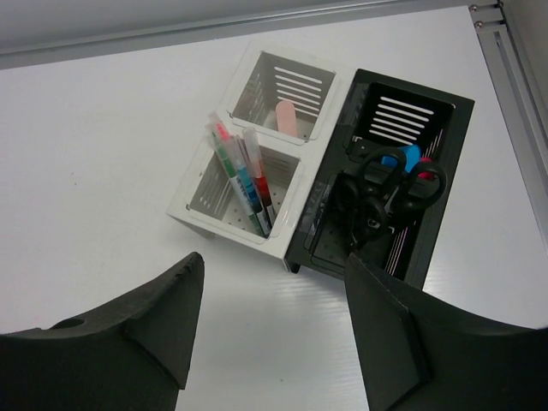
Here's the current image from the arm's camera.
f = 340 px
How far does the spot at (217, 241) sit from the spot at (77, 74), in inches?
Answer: It's about 13.0 inches.
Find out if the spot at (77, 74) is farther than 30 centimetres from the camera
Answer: yes
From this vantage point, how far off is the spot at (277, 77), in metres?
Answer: Estimated at 0.345 metres.
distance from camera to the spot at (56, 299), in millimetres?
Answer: Somewhere near 397 millimetres.
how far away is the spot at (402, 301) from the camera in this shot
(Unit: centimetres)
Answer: 8.8 centimetres.
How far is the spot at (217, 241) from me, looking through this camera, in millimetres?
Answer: About 403 millimetres from the camera.
